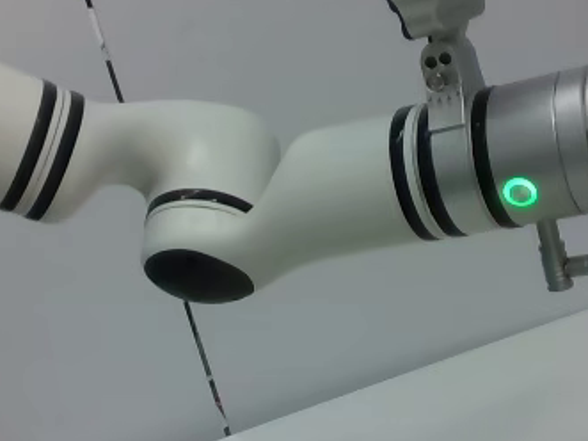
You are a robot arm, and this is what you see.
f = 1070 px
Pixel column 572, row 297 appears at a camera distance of 947 millimetres.
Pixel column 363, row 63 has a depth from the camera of 886 millimetres.
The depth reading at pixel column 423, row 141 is 462 millimetres.
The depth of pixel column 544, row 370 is 809 millimetres.
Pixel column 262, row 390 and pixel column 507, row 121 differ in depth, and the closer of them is pixel column 507, row 121.
